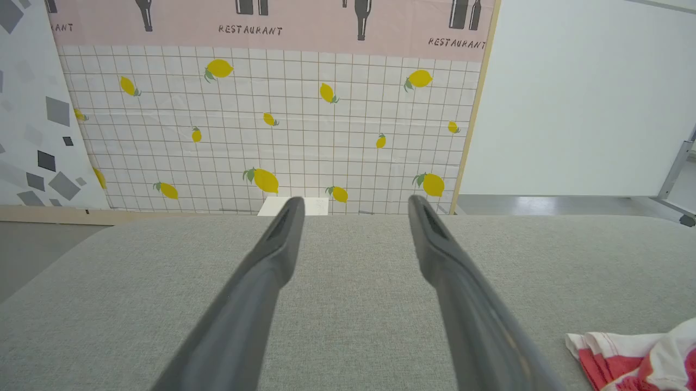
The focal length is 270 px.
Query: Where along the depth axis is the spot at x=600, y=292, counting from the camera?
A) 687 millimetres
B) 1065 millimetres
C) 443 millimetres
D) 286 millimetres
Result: D)
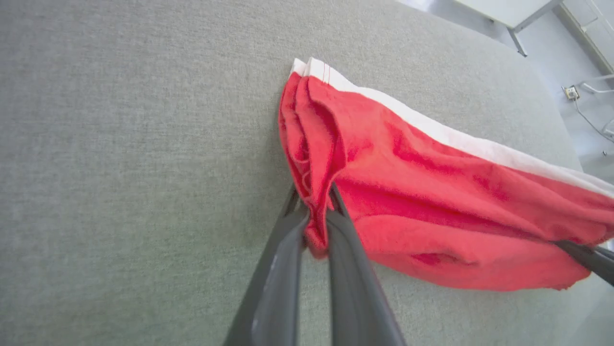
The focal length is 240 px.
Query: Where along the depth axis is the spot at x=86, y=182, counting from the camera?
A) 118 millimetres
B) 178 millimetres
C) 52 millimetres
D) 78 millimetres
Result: A)
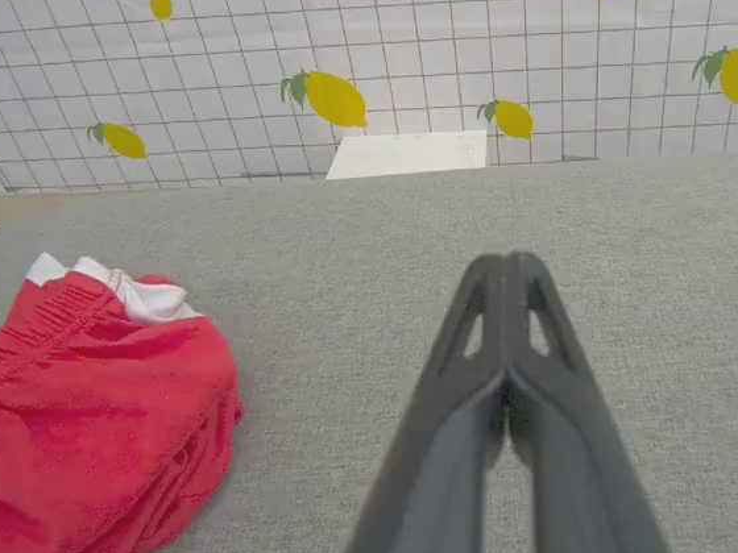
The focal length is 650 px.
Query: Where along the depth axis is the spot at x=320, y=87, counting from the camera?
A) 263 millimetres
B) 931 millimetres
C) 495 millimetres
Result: B)
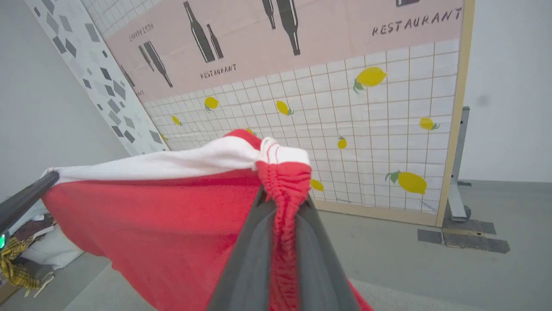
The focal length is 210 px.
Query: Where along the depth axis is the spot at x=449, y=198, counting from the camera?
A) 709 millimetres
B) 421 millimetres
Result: A)
